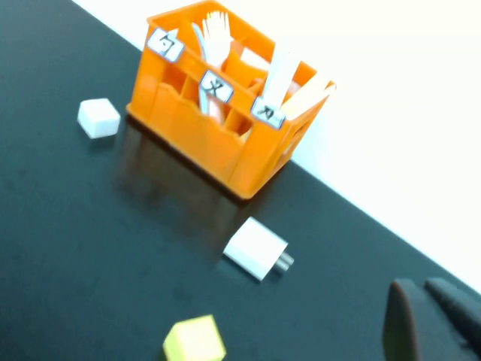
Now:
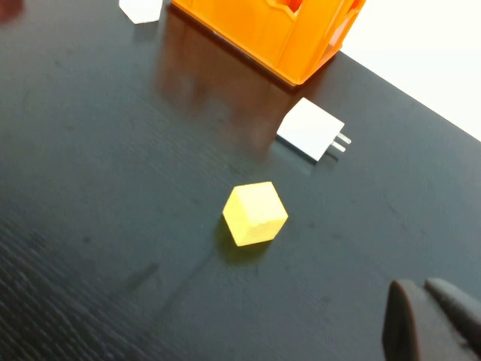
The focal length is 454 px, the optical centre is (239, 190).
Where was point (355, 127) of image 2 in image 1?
[300, 241]
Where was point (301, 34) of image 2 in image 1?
[249, 156]
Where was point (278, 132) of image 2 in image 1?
[224, 252]
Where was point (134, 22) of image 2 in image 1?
[91, 138]
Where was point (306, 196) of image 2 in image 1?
[248, 320]
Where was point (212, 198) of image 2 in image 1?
[154, 328]
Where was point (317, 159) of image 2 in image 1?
[261, 279]
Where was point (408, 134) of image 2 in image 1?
[350, 246]
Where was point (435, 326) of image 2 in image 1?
on the gripper
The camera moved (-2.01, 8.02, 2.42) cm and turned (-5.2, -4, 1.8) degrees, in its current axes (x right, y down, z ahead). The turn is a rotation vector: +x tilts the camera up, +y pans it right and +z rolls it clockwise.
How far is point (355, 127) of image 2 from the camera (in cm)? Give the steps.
In image 1: (300, 241)
Lens distortion: small
Corrected for the turn = (300, 241) rotated by (5.2, 4, -1.8) degrees = (333, 197)
Shift in y = 197 − 127 = 70 px
Pixels from centre = 197 − 190 = 7 px
Depth = (focal length × move down − pixels from centre × move ahead) ÷ shift = (454 × 8.02 − 7 × 2.42) ÷ 70 = (3641.08 − 16.94) ÷ 70 = 3624.14 ÷ 70 = 51.8 cm
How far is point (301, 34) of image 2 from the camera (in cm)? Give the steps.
In image 1: (249, 156)
Lens distortion: small
Corrected for the turn = (249, 156) rotated by (5.2, 4, -1.8) degrees = (279, 113)
Shift in y = 113 − 34 = 79 px
Pixels from centre = 113 − 190 = -77 px
Depth = (focal length × move down − pixels from centre × move ahead) ÷ shift = (454 × 8.02 − (-77) × 2.42) ÷ 79 = (3641.08 − (-186.34)) ÷ 79 = 3827.42 ÷ 79 = 48.4 cm
